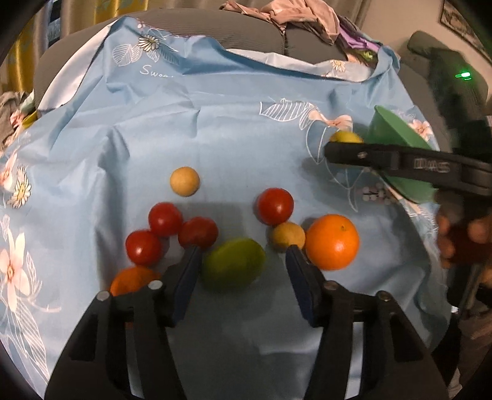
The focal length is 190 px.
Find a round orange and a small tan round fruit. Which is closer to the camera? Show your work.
Round orange: pixel (332, 238), depth: about 12.3 cm
Small tan round fruit: pixel (185, 179), depth: about 15.1 cm
Depths: 12.3 < 15.1
Answer: round orange
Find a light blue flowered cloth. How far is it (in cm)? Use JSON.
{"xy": [159, 102], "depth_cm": 20.8}
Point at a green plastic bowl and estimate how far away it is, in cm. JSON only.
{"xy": [388, 128], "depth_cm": 20.0}
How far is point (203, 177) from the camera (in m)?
0.180
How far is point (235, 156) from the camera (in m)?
0.205
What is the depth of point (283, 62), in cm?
42.4
